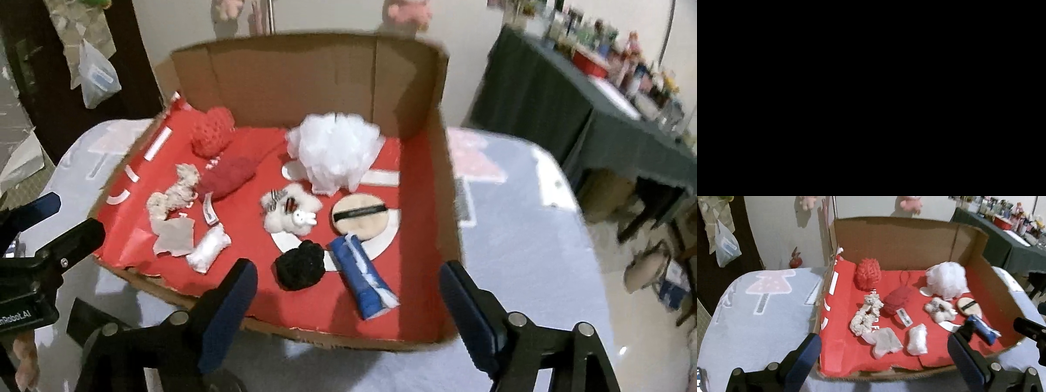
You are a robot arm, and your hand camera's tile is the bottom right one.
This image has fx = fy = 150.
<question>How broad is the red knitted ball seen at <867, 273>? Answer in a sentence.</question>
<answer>A gripper closing on the red knitted ball seen at <867, 273> needs an opening of about 5.8 cm.</answer>
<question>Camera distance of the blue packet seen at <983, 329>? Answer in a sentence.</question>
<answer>Relative to the camera, the blue packet seen at <983, 329> sits at a depth of 23.9 cm.</answer>
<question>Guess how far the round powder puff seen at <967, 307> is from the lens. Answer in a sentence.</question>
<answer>The round powder puff seen at <967, 307> is at a depth of 28.4 cm.</answer>
